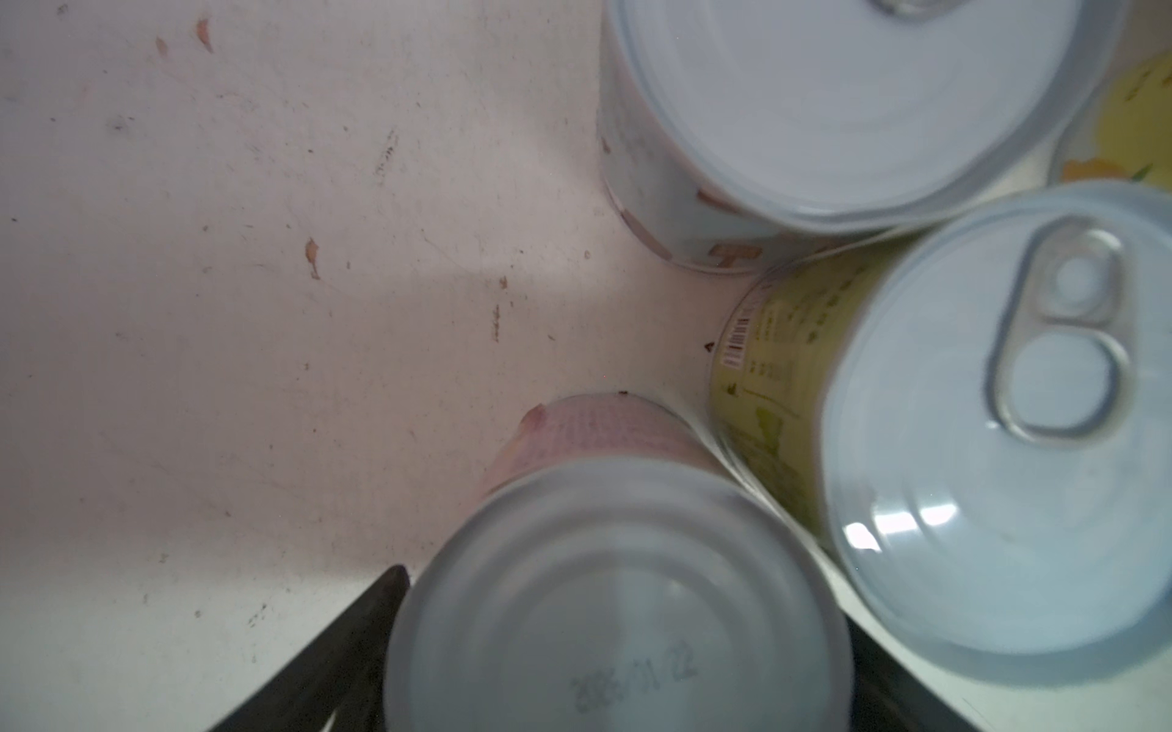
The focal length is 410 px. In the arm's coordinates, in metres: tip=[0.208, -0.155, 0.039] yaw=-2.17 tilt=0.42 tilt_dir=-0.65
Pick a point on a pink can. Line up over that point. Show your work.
Pink can: at (614, 570)
Going straight down, the gripper lands at: (586, 596)
Offset right in the picture ≈ 0.004 m
Offset up in the picture ≈ 0.022 m
Picture right, in the arm's axes = (cos(yaw), sin(yaw)) = (cos(-2.17), sin(-2.17)) = (-0.564, -0.826)
Picture up, in the arm's axes = (-sin(yaw), cos(yaw)) = (0.826, -0.564)
Move = offset right · picture right + offset up · picture up = 0.004 · (-0.564, -0.826) + 0.022 · (0.826, -0.564) = (0.016, -0.016) m
Target = tip + move = (0.208, -0.155) + (0.016, -0.016) = (0.224, -0.171) m
Distance to move = √(0.016² + (-0.016)²) = 0.023 m
Lined up before the move (within 0.02 m)? 0.023 ≥ 0.02, so no
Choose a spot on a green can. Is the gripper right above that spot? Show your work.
Green can: at (989, 444)
Going straight down, the gripper lands at: (586, 596)
Offset right in the picture ≈ 0.064 m
Offset up in the picture ≈ 0.040 m
Picture right, in the arm's axes = (cos(yaw), sin(yaw)) = (cos(-2.17), sin(-2.17)) = (-0.564, -0.826)
Picture up, in the arm's axes = (-sin(yaw), cos(yaw)) = (0.826, -0.564)
Move = offset right · picture right + offset up · picture up = 0.064 · (-0.564, -0.826) + 0.040 · (0.826, -0.564) = (-0.003, -0.075) m
Target = tip + move = (0.208, -0.155) + (-0.003, -0.075) = (0.205, -0.230) m
Distance to move = √((-0.003)² + (-0.075)²) = 0.075 m
Lined up (within 0.02 m)? 0.075 ≥ 0.02, so no
